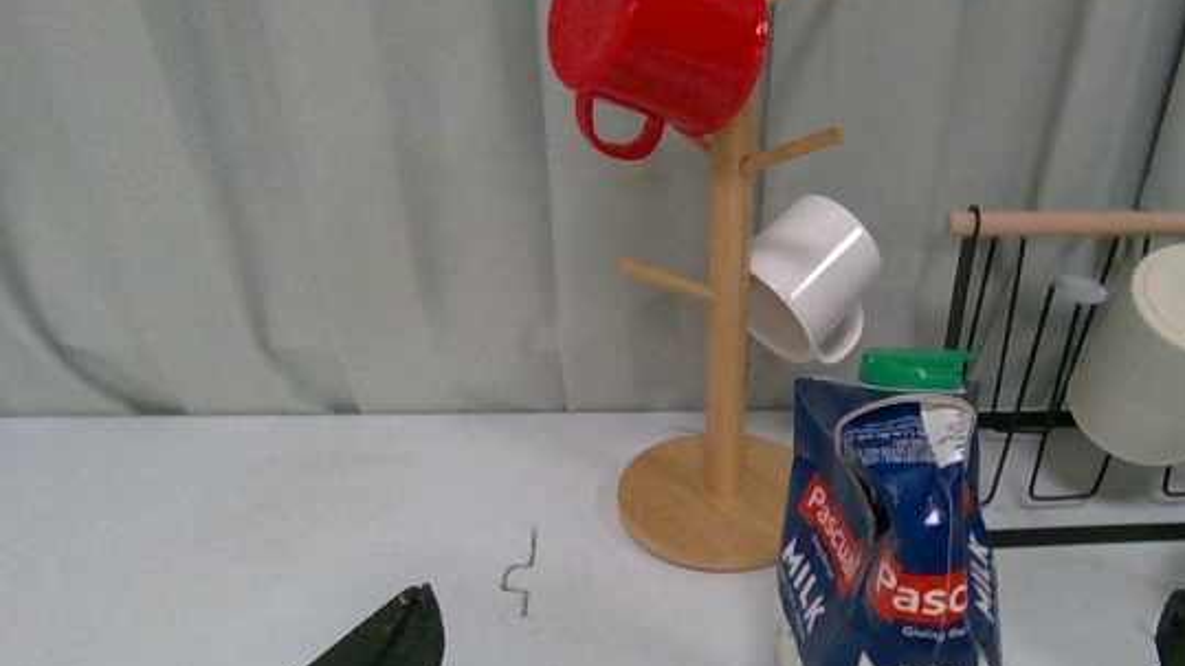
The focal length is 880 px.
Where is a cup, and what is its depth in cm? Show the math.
Location: (818, 256)
Endpoints: (788, 359), (831, 200)
Span in the image = √((831 - 788)² + (359 - 200)²) = 165 px
Actual span ≈ 9.2 cm
Depth = focal length × actual span / span in the image = 880 × 9.2 / 165 = 49.1 cm
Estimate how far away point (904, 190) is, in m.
0.519
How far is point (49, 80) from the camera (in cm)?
45.5
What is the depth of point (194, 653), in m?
0.425
